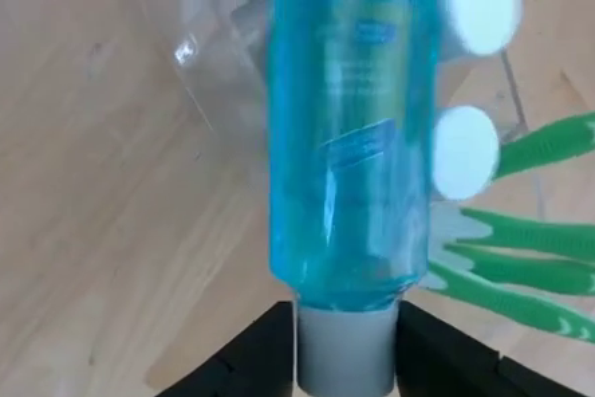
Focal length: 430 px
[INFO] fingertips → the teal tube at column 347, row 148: 43 mm
